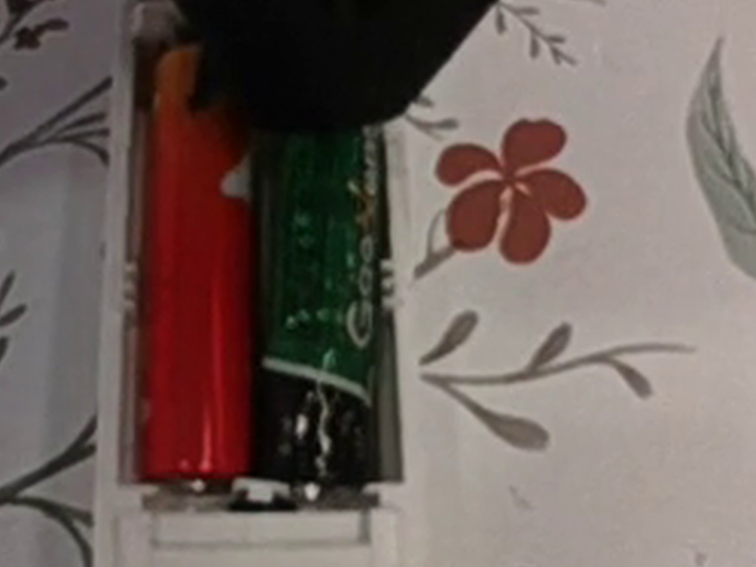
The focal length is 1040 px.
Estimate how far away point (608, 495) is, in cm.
10.5
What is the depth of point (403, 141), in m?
0.123
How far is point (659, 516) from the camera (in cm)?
10.3
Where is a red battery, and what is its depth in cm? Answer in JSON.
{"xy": [196, 275], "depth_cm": 9.4}
